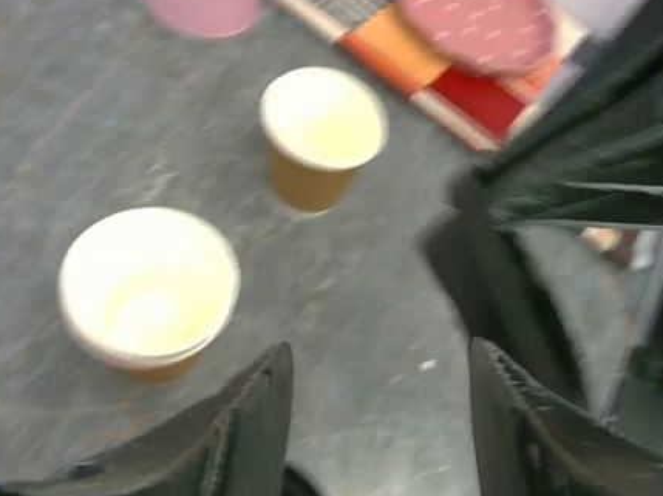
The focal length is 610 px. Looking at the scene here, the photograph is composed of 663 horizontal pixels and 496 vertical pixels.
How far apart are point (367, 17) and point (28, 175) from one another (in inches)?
14.14

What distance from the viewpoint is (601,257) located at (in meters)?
0.56

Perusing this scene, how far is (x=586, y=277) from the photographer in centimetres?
54.4

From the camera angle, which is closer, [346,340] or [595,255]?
[346,340]

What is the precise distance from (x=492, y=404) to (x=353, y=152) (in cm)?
34.1

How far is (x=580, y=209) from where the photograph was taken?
0.21 metres

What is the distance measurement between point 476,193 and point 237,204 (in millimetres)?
329

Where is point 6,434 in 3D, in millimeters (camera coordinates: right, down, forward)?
(-196, 114, 378)

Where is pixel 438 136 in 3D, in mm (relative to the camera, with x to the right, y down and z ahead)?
(103, -107, 583)

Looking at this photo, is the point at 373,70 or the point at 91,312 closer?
the point at 91,312

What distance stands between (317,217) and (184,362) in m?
0.19

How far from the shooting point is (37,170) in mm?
468

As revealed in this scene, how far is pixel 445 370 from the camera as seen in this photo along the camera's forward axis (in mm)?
466

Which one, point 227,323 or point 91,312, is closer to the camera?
point 91,312

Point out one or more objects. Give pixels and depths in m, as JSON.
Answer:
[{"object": "grey table", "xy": [6, 105], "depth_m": 0.489}]

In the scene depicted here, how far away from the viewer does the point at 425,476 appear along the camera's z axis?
16.61 inches

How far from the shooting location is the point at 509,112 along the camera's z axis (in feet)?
2.04

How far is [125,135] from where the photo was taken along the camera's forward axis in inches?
19.73
